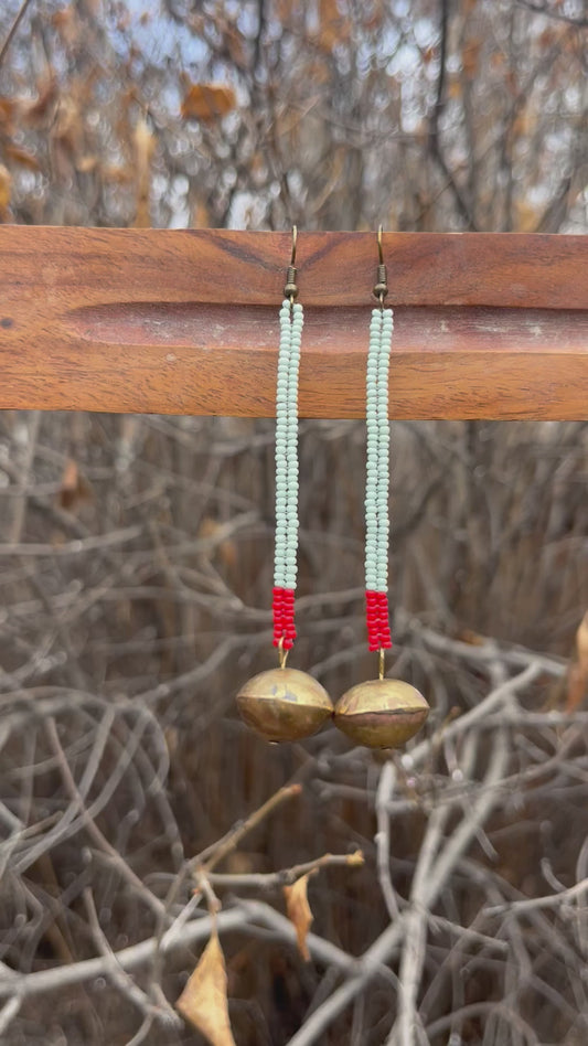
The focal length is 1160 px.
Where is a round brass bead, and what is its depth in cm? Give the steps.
Pixel: (284, 704)
Endpoints: (237, 701), (332, 708)
Apparent size = sqrt((332 - 237)**2 + (708 - 701)**2) = 95 px
True size ~ 1.7 cm
Distance = focal length * true size / apparent size = 1160 * 1.7 / 95 = 20.8 cm
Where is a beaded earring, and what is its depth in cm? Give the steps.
Pixel: (383, 694)
Endpoints: (378, 231), (378, 747)
Apparent size = 747 - 231 = 516 px
True size ~ 9.9 cm
Distance = focal length * true size / apparent size = 1160 * 9.9 / 516 = 22.3 cm
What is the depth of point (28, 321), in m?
0.226
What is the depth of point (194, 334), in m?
0.229
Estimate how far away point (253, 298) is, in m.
0.226
